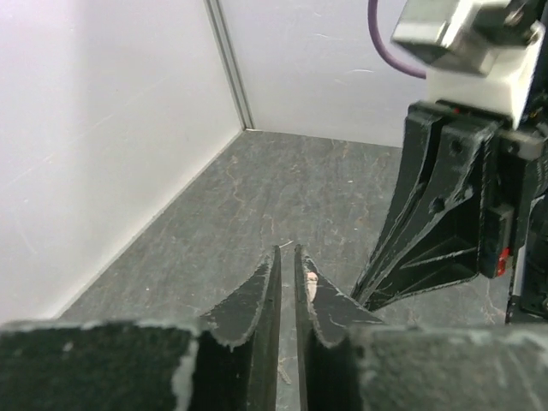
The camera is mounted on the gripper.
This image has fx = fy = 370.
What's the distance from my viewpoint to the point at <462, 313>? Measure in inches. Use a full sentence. Looking through the camera, the point at <462, 313> is about 20.8 in away.
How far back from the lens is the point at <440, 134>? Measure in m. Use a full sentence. Looking through the camera, the point at <440, 134> is about 0.195 m away.
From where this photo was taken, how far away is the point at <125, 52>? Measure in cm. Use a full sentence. The point at <125, 52> is at a depth of 73.9 cm.
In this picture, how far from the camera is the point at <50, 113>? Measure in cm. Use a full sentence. Relative to the camera, the point at <50, 113> sits at a depth of 64.7 cm.
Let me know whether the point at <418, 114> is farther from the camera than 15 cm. yep
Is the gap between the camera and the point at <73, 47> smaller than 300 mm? nope
